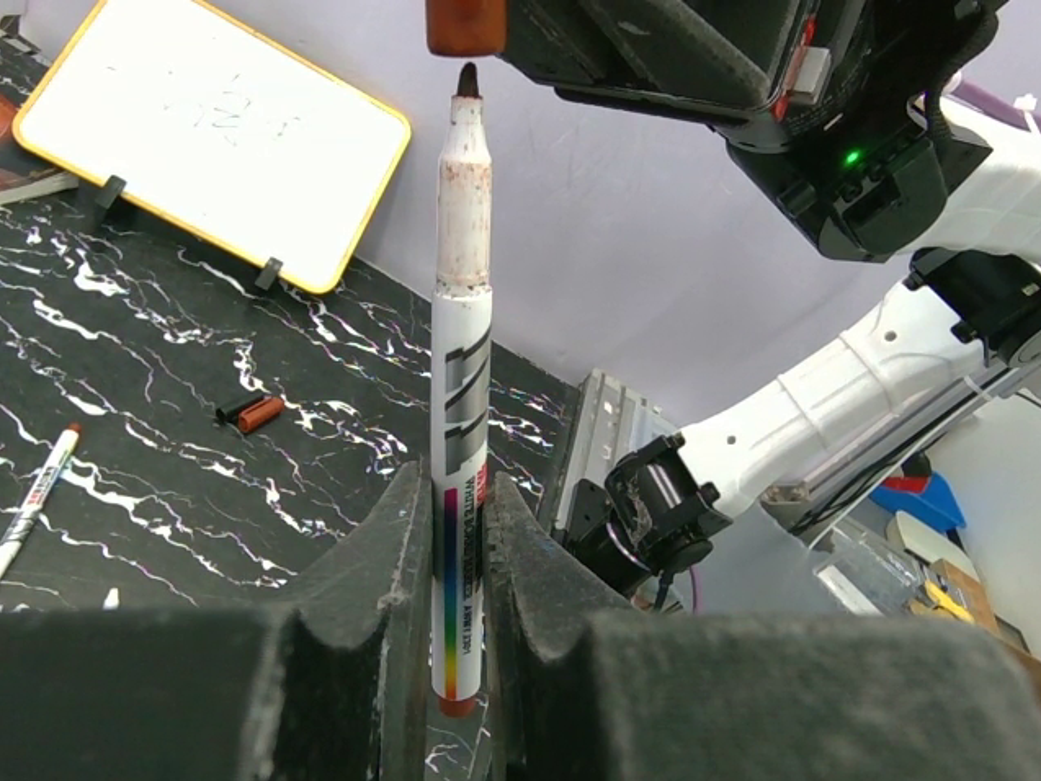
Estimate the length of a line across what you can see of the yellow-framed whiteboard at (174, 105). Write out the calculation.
Actual size ≈ 29.9 cm
Edges: (64, 49), (375, 207)
Size in the image = √((375 − 64)² + (207 − 49)²) = 349 px
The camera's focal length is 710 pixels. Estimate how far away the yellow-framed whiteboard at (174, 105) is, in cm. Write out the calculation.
Depth = focal length × actual size ÷ size in the image = 710 × 29.9 ÷ 349 = 60.8 cm
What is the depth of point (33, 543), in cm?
40.6
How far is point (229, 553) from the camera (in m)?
0.46
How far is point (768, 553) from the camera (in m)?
0.76
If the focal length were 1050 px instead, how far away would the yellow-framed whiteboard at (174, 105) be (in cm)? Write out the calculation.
Depth = focal length × actual size ÷ size in the image = 1050 × 29.9 ÷ 349 = 90.0 cm
